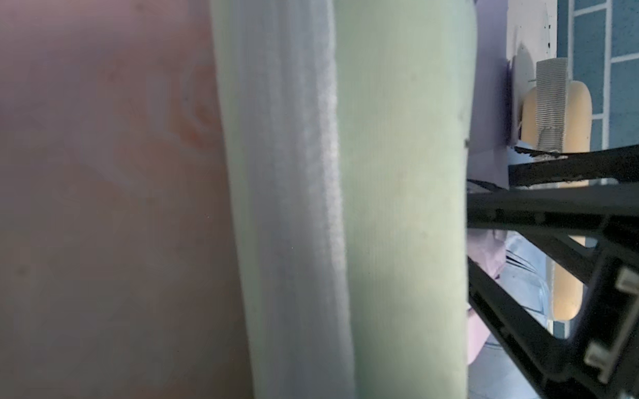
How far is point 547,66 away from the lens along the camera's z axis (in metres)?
0.237

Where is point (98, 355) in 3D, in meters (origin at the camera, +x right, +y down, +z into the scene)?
(-0.040, 0.027, 0.071)

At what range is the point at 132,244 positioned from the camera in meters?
0.074

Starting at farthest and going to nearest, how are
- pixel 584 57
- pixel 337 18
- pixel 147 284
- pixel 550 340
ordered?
1. pixel 584 57
2. pixel 550 340
3. pixel 147 284
4. pixel 337 18

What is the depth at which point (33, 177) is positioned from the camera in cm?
6.4

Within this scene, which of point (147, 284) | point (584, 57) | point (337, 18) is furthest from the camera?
point (584, 57)

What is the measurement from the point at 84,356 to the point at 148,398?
0.62 inches

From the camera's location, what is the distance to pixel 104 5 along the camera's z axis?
2.70 inches

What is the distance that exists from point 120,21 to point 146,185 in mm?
29

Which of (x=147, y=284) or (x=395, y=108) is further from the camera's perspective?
(x=147, y=284)

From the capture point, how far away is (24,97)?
2.47 inches

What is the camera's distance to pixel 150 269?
0.076 meters

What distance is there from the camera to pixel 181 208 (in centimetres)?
7.9

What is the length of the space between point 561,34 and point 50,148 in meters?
0.536

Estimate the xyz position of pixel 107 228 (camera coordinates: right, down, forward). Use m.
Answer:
(-0.039, 0.005, 0.071)

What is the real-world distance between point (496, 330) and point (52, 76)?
0.139 metres

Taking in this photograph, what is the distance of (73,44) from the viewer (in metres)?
0.066

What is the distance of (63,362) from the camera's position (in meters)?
0.068

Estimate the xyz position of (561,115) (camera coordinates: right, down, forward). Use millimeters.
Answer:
(176, -57, 230)

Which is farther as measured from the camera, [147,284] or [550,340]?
[550,340]

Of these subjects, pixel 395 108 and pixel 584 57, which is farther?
pixel 584 57

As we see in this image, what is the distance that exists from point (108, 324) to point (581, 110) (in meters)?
0.296

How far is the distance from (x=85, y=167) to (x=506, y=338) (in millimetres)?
131
